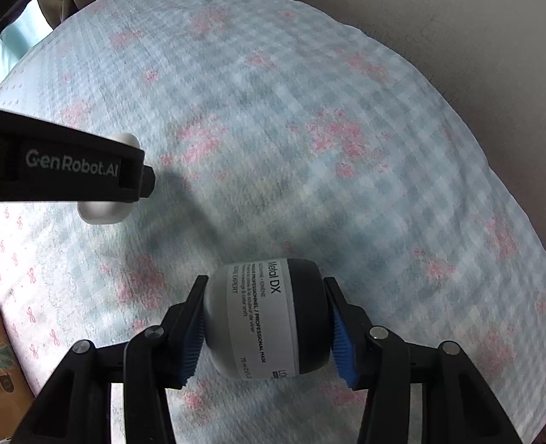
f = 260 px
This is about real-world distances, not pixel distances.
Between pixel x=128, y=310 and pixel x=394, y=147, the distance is 0.22 meters.
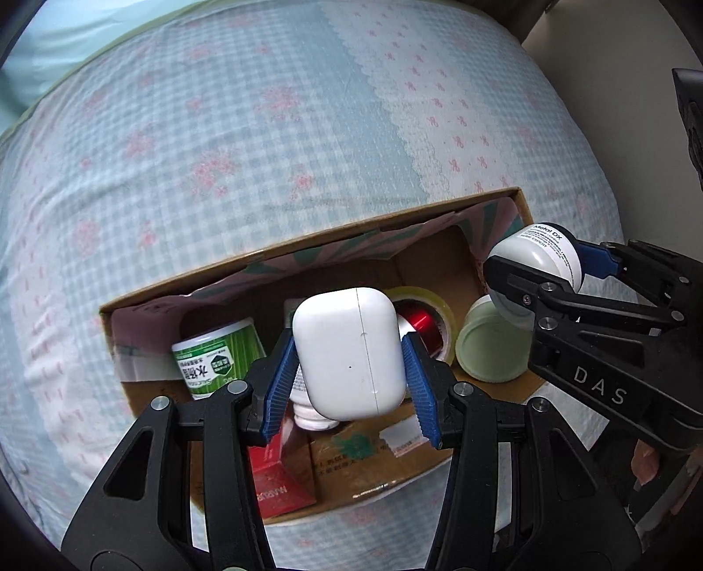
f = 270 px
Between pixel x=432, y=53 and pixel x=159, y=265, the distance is 0.45 meters.
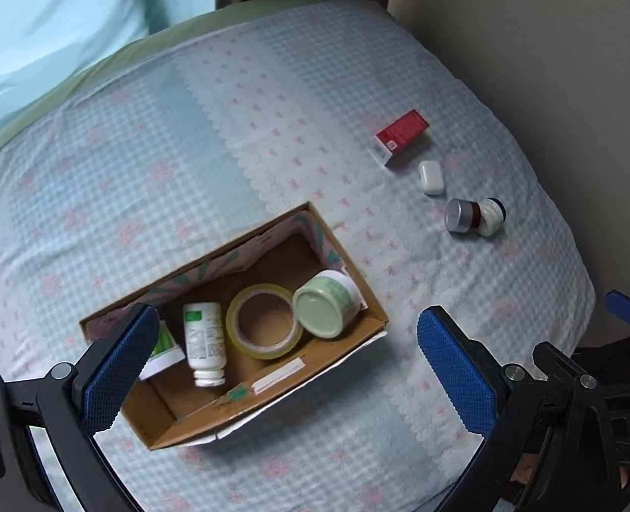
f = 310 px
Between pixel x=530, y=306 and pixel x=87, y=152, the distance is 0.83 meters.
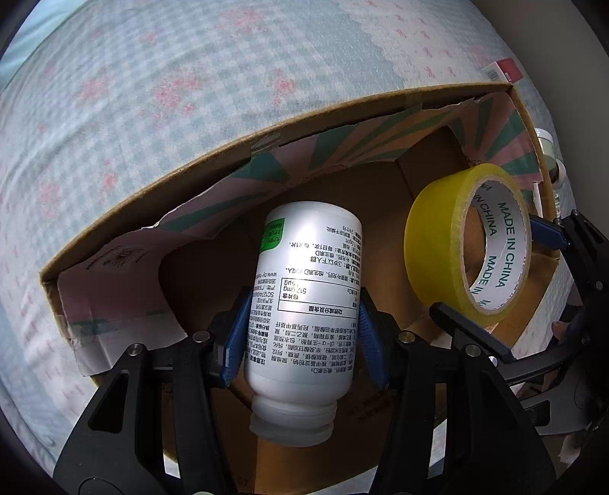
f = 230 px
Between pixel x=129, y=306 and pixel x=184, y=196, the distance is 0.08 meters.
